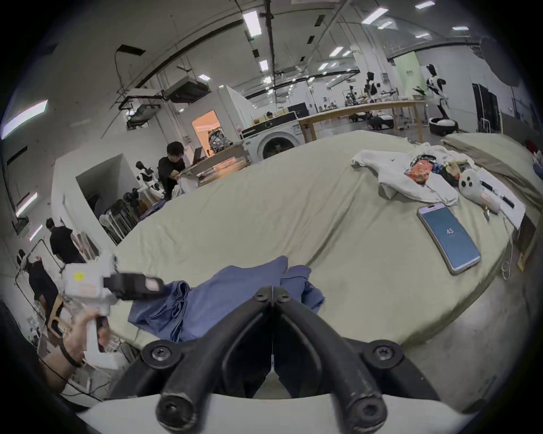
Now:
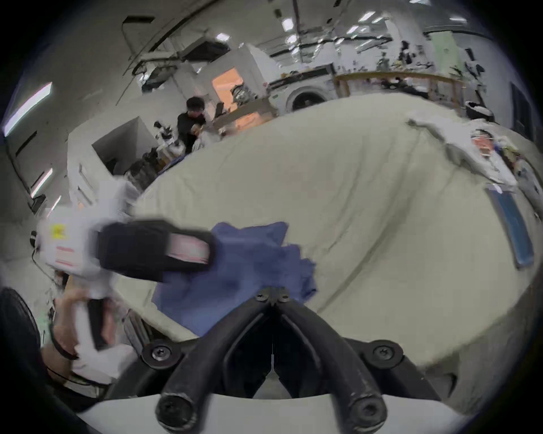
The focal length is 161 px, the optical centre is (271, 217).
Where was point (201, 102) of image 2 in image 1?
[181, 147]
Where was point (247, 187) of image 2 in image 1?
[217, 237]
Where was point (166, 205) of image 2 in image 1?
[151, 250]
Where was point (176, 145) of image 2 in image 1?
[157, 187]
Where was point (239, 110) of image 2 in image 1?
[215, 157]
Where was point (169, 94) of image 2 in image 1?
[152, 133]
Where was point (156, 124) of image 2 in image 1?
[138, 164]
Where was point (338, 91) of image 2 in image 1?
[305, 134]
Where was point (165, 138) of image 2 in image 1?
[146, 179]
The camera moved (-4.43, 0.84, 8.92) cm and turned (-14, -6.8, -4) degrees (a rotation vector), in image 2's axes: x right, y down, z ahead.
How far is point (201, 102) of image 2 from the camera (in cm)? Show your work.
Match in image 1: (181, 147)
Lens distortion: too large to triangulate
Estimated depth ≈ 142.7 cm
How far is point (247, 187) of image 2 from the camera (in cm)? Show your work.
Match in image 1: (217, 237)
Lens distortion: small
With the camera's turn undone = (217, 237) rotated by (14, 6.8, 4) degrees = (238, 194)
Shift in x = 238 - 247 = -9 px, too small to triangulate
Estimated depth ≈ 36.3 cm
